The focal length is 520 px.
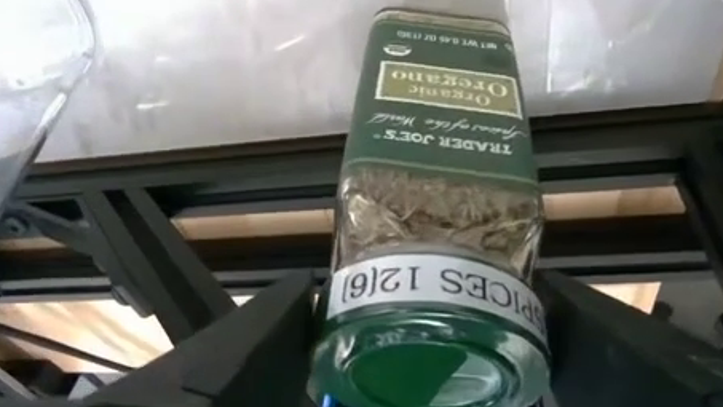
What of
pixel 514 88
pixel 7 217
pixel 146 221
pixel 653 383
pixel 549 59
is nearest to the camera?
pixel 653 383

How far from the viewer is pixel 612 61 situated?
15.5cm

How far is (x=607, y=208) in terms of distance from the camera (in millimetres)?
185

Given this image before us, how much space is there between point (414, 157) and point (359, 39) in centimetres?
6.9

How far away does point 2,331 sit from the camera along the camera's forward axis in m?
0.311

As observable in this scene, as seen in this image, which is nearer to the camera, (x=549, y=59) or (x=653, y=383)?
(x=653, y=383)

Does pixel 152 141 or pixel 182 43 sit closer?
pixel 182 43

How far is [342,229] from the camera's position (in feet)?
0.338

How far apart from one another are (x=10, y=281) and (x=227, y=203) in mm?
131

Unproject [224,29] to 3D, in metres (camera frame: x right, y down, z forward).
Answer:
(-0.042, -0.054, 0.160)

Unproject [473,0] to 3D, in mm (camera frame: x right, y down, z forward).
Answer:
(32, -58, 147)

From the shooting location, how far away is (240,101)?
0.589 feet

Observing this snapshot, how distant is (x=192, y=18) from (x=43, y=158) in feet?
0.321

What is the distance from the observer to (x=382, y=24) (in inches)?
5.56

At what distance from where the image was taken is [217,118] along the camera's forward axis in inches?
7.33

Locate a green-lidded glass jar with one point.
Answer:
[436,229]

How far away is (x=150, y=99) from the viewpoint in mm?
183
